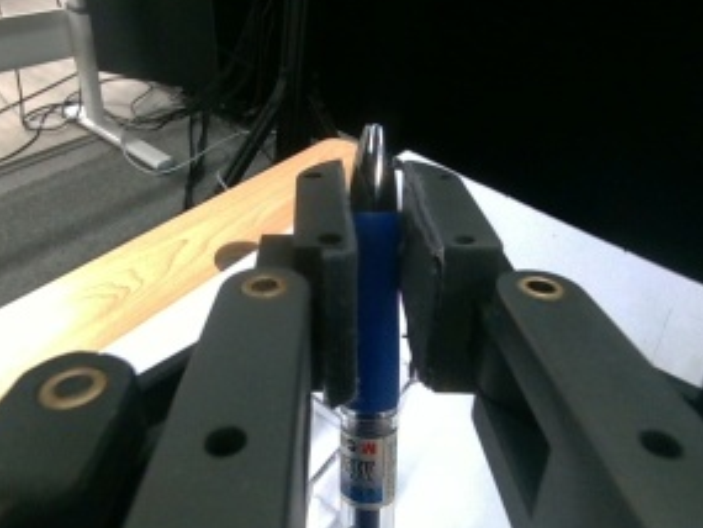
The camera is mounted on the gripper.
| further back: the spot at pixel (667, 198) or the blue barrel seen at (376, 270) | the spot at pixel (667, 198) |
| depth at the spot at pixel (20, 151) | 1.683 meters |
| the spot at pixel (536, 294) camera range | 0.077 meters |
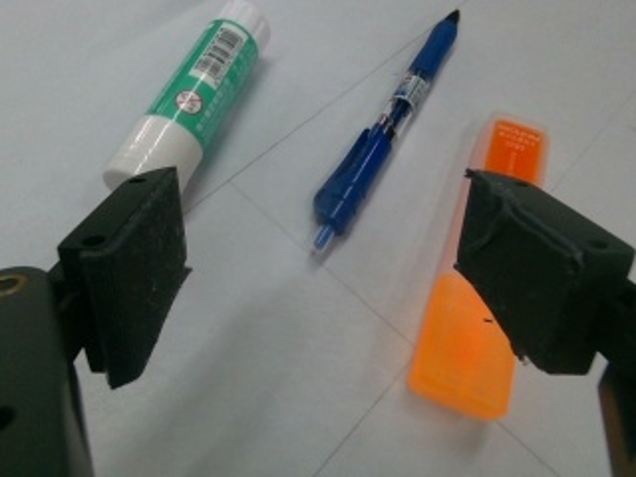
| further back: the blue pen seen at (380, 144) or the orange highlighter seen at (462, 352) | the blue pen |
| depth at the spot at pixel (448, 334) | 0.127 meters |
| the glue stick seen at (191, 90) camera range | 0.154 meters |
